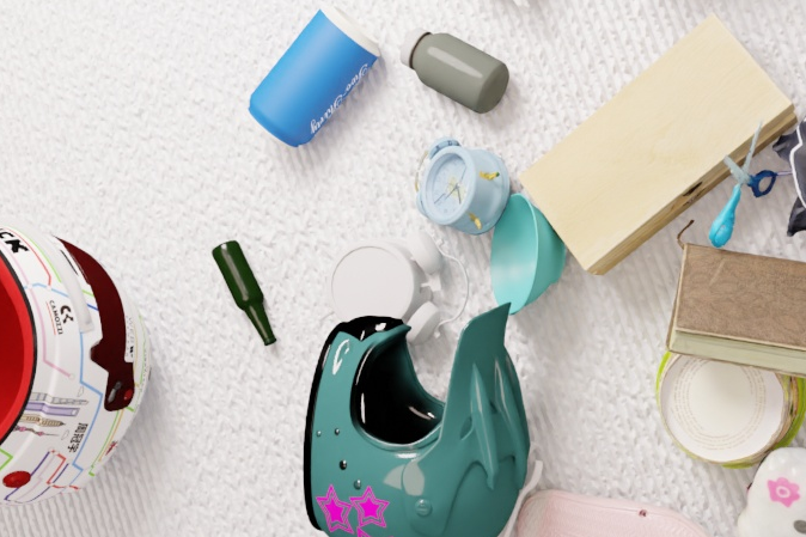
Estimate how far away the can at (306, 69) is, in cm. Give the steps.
Opposite edges: (356, 26), (270, 133)
Actual span: about 14.7 cm
Apparent span = sqrt((356 - 270)^2 + (133 - 26)^2) = 137 px
Focal length: about 1100 px
Depth = focal length * actual span / apparent span = 1100 * 14.7 / 137 = 118.0 cm
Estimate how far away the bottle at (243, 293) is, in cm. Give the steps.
Opposite edges: (222, 243), (272, 344)
Actual span: about 12.5 cm
Apparent span = sqrt((272 - 222)^2 + (344 - 243)^2) = 113 px
Depth = focal length * actual span / apparent span = 1100 * 12.5 / 113 = 121.7 cm
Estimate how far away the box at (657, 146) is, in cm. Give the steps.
Opposite edges: (553, 229), (760, 66)
Actual span: about 25.6 cm
Apparent span = sqrt((760 - 553)^2 + (229 - 66)^2) = 263 px
Depth = focal length * actual span / apparent span = 1100 * 25.6 / 263 = 107.1 cm
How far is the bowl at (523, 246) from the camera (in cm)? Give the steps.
Opposite edges: (517, 193), (517, 312)
Actual span: about 12.0 cm
Apparent span = 312 - 193 = 119 px
Depth = focal length * actual span / apparent span = 1100 * 12.0 / 119 = 110.9 cm
